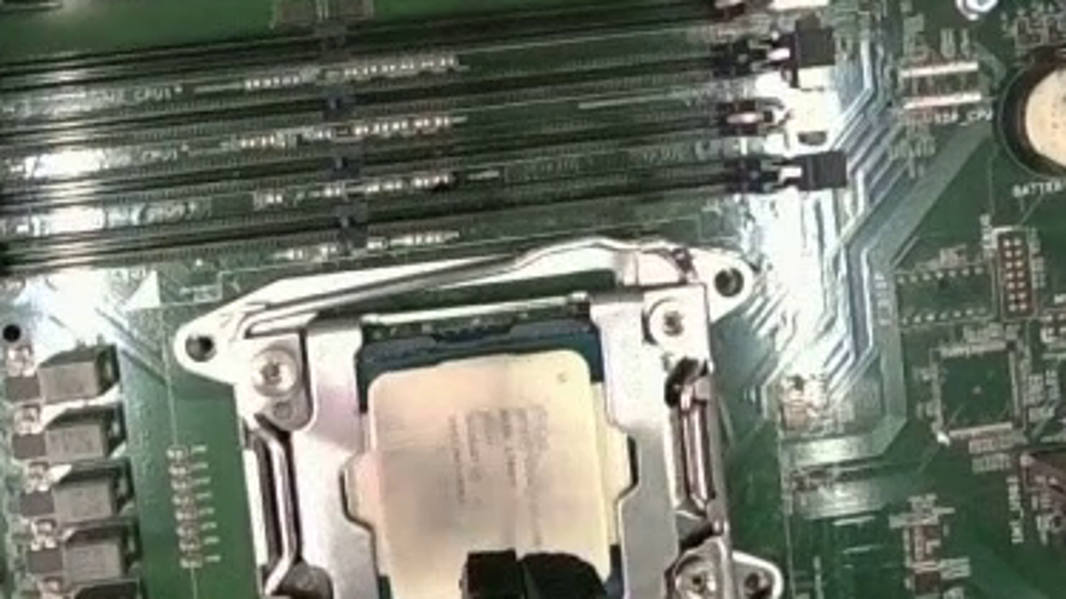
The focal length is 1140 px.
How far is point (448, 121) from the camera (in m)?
0.198
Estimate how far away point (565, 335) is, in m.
0.196
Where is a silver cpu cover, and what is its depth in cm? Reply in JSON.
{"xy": [437, 412], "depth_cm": 19.3}
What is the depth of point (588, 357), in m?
0.196
